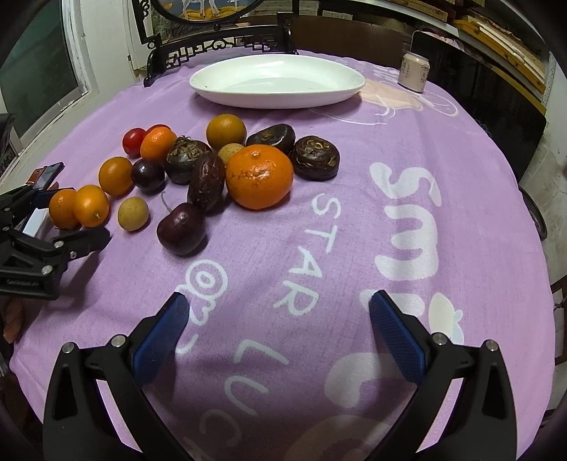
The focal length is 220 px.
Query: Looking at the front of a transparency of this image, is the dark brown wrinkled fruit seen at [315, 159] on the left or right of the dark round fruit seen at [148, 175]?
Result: Right.
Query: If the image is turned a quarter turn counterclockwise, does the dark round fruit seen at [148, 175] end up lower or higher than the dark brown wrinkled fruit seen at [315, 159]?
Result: Lower.
